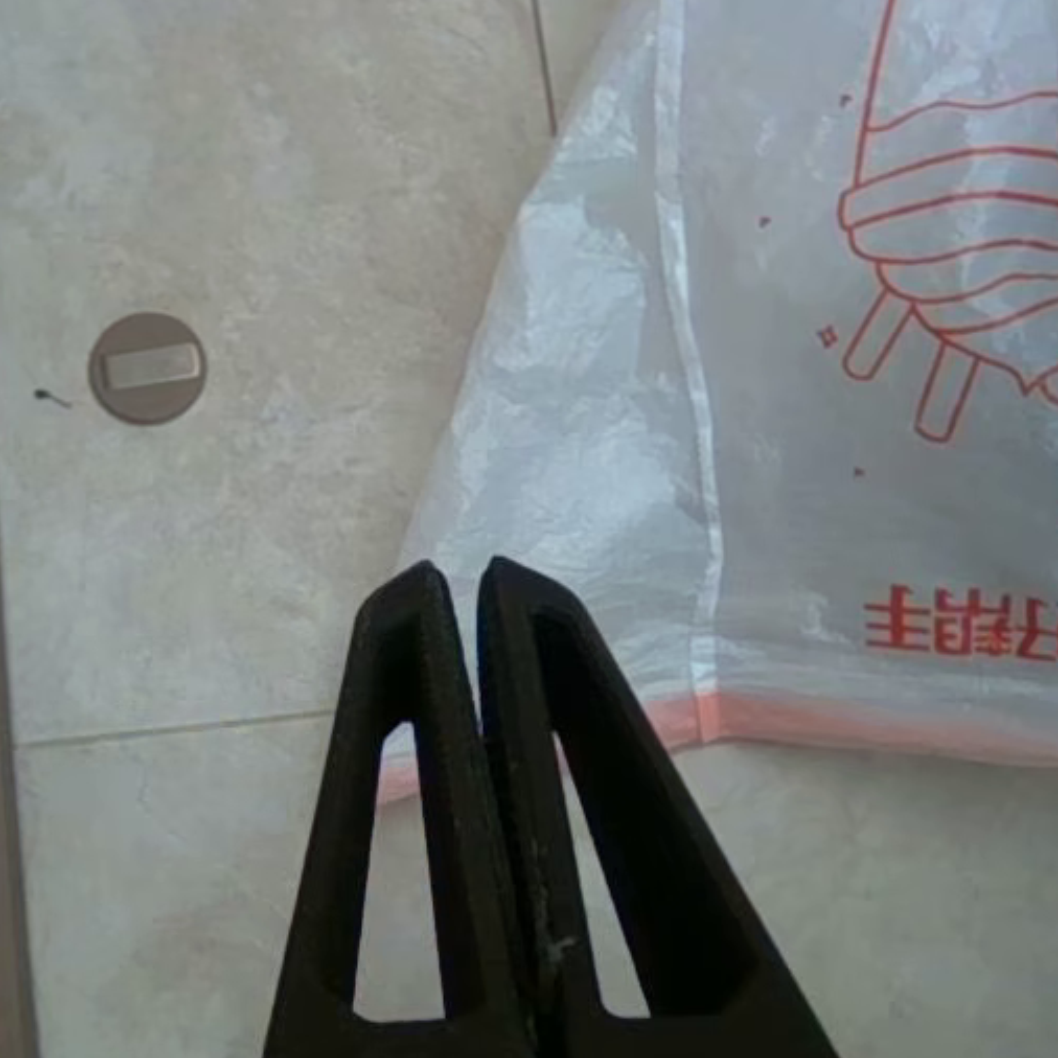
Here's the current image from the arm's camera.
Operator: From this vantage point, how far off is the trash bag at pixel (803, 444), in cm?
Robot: That's 57.6 centimeters.
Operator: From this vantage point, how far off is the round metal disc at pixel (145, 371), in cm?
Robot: That's 69.7 centimeters.
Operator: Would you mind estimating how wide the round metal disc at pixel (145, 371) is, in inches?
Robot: About 2.3 inches, judging by the image.
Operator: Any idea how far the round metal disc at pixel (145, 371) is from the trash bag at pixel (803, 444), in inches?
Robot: I get 12.8 inches.
